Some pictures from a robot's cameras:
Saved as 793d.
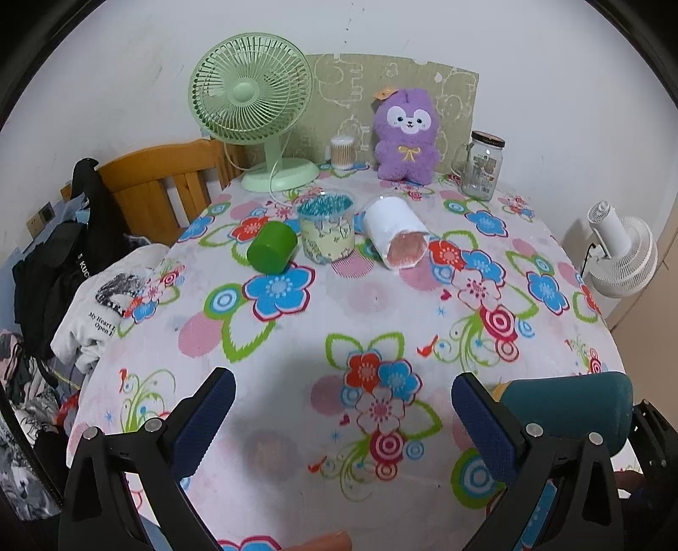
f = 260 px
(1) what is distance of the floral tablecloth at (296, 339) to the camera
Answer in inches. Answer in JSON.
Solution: {"result_in": 9.9}
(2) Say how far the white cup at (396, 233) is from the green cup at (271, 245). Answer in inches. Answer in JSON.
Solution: {"result_in": 5.5}
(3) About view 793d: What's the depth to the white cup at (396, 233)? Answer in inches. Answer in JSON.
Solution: {"result_in": 10.8}
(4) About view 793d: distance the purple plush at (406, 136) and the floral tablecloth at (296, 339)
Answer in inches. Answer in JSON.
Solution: {"result_in": 17.5}
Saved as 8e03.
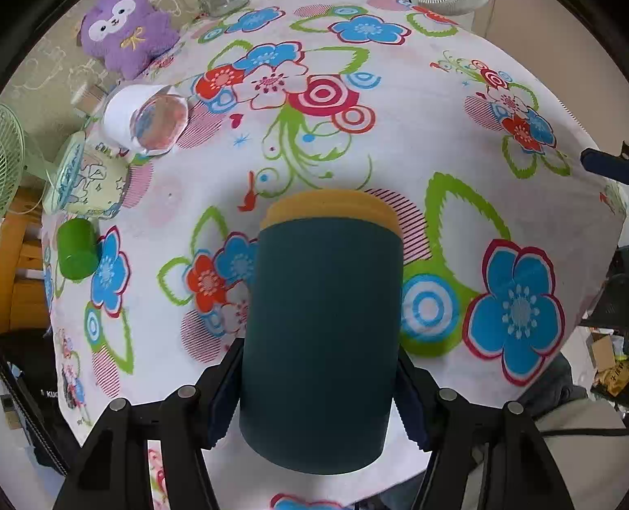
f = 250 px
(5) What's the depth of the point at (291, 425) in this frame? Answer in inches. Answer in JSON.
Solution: {"result_in": 2.8}
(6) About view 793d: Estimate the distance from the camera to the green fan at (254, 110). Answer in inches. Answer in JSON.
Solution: {"result_in": 12.9}
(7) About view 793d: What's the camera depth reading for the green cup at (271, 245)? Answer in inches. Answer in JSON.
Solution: {"result_in": 11.1}
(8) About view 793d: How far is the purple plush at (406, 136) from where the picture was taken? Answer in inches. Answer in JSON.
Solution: {"result_in": 17.3}
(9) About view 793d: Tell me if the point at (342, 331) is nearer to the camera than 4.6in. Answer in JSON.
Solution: {"result": false}
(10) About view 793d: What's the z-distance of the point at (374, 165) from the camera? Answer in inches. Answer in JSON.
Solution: {"result_in": 22.7}
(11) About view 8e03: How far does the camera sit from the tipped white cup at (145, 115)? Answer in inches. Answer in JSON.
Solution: {"result_in": 6.0}
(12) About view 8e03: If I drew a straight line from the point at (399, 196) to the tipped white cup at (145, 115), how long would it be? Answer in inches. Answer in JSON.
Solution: {"result_in": 8.3}
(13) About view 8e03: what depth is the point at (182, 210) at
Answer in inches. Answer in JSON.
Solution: {"result_in": 6.9}
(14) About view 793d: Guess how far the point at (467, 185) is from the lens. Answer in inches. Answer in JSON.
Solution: {"result_in": 18.2}
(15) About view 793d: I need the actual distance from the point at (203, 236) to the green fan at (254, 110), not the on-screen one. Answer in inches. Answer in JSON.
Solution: {"result_in": 8.9}
